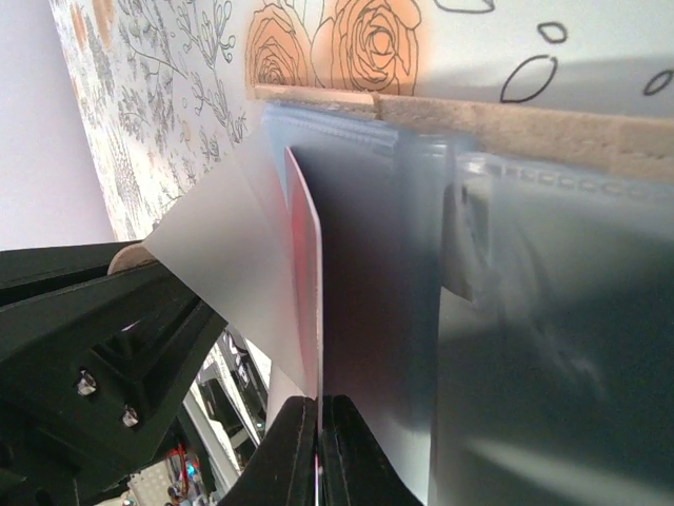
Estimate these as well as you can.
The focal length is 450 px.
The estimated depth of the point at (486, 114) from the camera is 6.7 cm.
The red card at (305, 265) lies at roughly 11.1 cm from the camera.
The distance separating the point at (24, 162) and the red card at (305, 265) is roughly 66.8 cm.
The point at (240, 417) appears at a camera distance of 26.0 cm.
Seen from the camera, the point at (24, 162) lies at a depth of 60.7 cm.
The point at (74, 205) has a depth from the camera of 65.4 cm.
